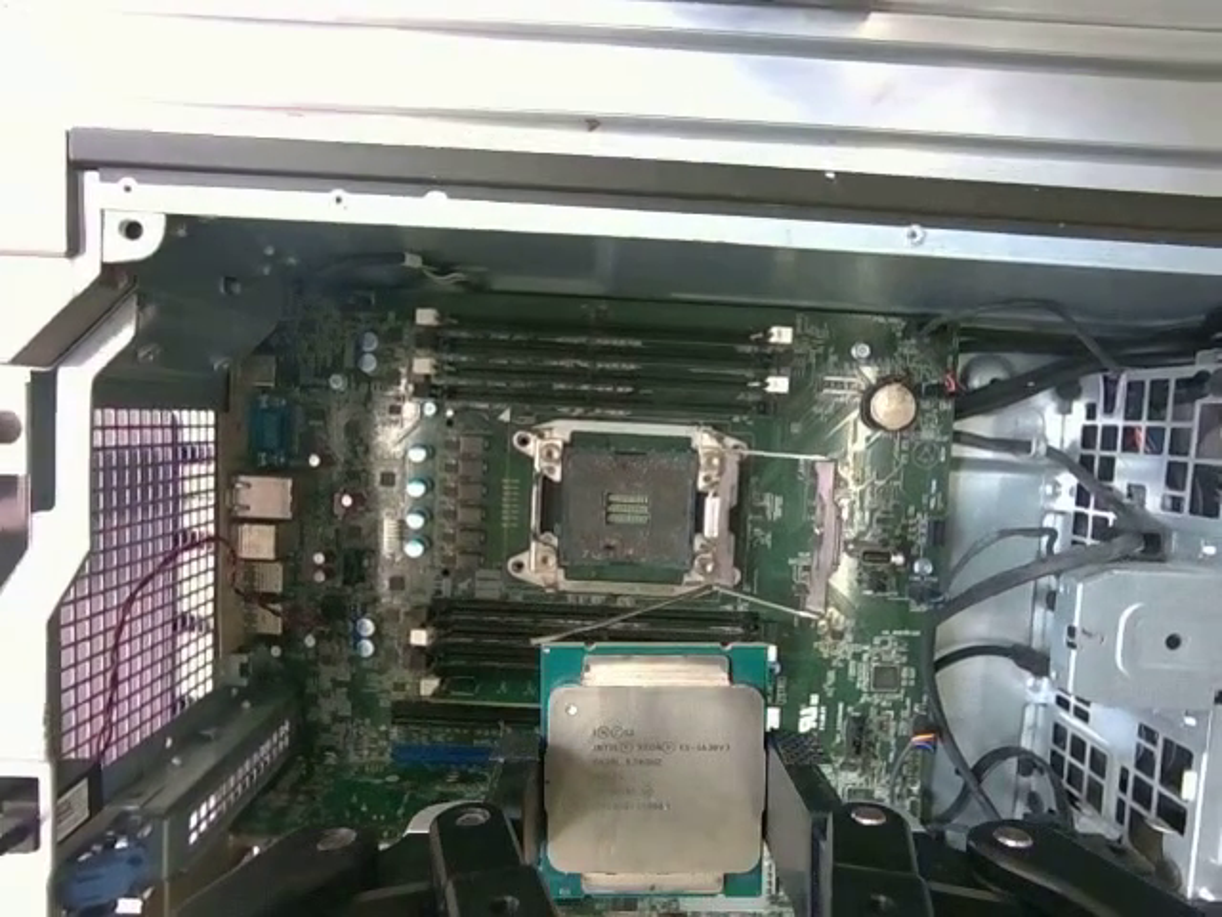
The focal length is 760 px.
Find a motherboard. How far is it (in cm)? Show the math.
Position in the image: (527, 472)
Endpoints: (243, 564), (945, 557)
Size in pixels = √((945 − 243)² + (564 − 557)²) = 702 px
Real size ≈ 31.1 cm
Distance from the camera = focal length × real size / size in pixels = 760 × 31.1 / 702 = 33.7 cm
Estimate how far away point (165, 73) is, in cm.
33.5
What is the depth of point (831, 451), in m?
0.340
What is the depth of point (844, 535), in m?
0.343
